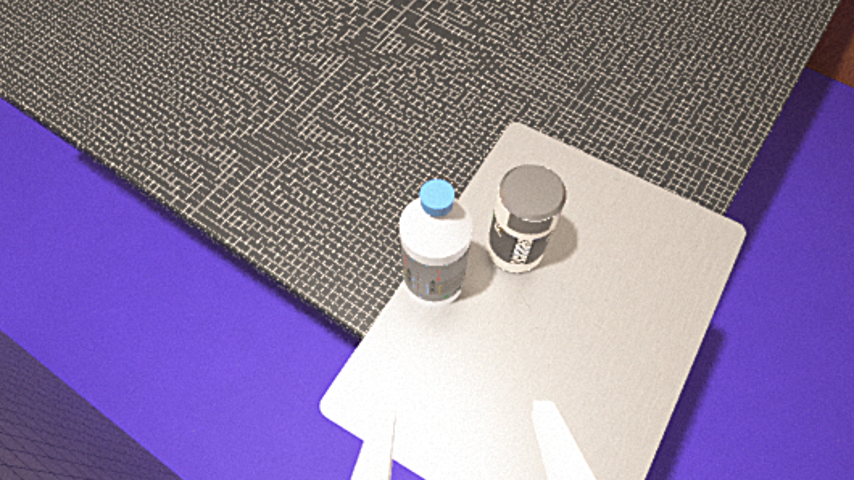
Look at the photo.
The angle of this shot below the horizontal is 61°.
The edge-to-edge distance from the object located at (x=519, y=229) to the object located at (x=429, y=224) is 35 mm.
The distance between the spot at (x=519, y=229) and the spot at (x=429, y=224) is 105 mm.
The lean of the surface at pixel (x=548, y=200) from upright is 89°.
